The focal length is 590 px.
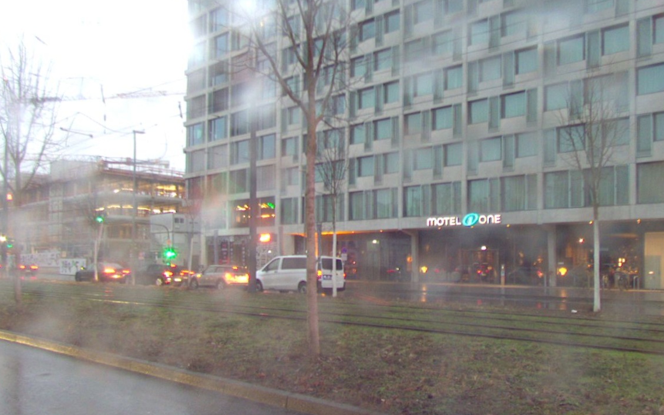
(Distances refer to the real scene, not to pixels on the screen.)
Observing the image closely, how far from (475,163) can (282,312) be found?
29901 mm

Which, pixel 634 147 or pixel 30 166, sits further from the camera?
pixel 634 147

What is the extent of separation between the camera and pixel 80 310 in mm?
16058

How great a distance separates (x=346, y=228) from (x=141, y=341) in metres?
40.7

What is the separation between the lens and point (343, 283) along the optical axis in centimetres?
2682

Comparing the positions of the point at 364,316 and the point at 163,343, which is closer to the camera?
the point at 163,343

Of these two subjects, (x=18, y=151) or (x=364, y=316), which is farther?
(x=18, y=151)

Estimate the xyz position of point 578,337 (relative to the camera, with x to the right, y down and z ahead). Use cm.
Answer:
(411, 211, 950)

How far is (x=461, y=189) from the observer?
42331 millimetres

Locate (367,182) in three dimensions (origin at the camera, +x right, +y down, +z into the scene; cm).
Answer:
(300, -199, 4871)

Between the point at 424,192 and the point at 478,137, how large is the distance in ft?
19.5

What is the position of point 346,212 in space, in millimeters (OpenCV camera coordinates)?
(1294, 394, 49970)

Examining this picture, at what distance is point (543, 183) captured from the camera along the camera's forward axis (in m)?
38.3

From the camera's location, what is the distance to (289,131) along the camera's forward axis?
55899mm

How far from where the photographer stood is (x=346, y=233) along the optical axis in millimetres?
50479

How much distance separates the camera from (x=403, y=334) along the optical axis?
9812 mm

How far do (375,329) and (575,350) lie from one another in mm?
3864

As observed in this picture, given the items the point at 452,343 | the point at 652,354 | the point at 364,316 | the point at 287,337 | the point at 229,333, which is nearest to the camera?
the point at 652,354

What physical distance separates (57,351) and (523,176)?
35.1 metres

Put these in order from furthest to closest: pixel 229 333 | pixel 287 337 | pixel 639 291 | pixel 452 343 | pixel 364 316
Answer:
pixel 639 291 > pixel 364 316 > pixel 229 333 > pixel 287 337 > pixel 452 343

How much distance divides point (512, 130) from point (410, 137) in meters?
8.65

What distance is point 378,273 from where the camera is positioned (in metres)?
49.9

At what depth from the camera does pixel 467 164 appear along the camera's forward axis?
42.3m
